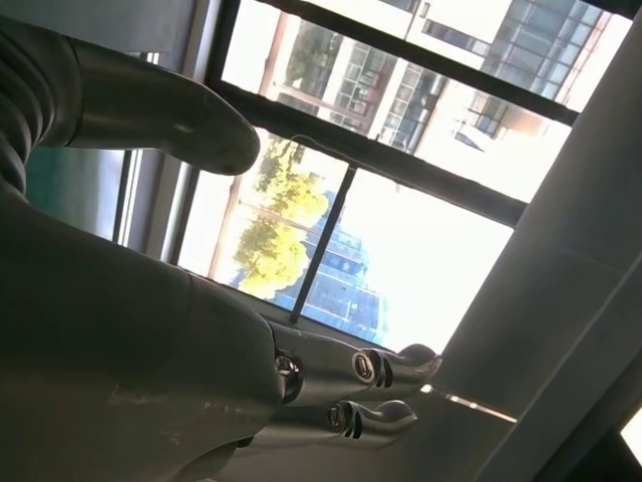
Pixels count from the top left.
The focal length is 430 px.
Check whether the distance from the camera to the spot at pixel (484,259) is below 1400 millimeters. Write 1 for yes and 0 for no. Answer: 0
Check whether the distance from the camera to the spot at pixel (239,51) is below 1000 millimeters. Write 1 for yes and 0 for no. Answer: 0
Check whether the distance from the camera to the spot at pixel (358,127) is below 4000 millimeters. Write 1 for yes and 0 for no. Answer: 1
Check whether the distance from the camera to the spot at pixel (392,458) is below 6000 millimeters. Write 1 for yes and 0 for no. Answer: 1
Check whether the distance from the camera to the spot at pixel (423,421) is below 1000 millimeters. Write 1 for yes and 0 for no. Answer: 0
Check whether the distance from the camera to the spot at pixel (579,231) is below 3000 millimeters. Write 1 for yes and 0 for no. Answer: 1
